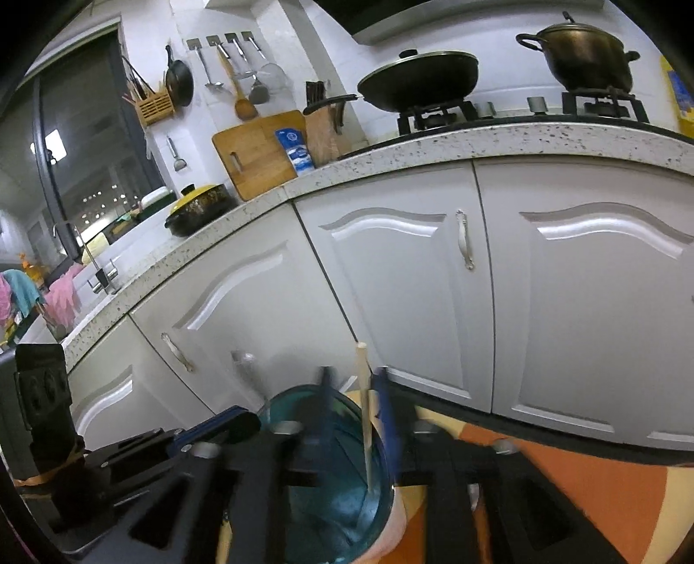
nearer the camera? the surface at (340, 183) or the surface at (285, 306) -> The surface at (340, 183)
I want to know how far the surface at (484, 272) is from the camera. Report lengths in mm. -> 428 mm
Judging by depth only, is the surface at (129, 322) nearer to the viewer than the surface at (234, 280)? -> Yes
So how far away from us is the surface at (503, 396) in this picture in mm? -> 590 mm
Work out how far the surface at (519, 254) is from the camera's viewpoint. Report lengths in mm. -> 362 mm
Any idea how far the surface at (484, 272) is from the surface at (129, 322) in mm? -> 679 mm
